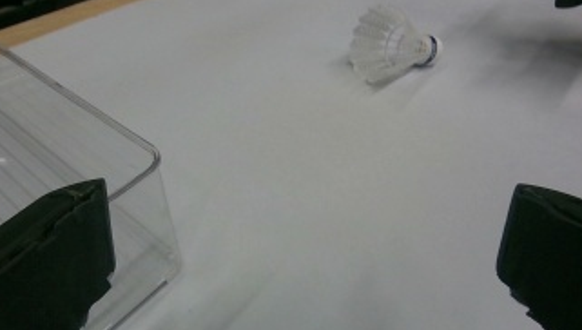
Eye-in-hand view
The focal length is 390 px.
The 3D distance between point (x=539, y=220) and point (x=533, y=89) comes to 33 cm.
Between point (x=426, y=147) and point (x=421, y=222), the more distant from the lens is point (x=426, y=147).
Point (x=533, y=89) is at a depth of 36 cm.
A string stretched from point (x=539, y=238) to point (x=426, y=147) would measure 22 cm.
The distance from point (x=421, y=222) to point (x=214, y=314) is 13 cm.
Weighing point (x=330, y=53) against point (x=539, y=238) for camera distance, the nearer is point (x=539, y=238).
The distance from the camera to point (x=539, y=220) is 8 cm.
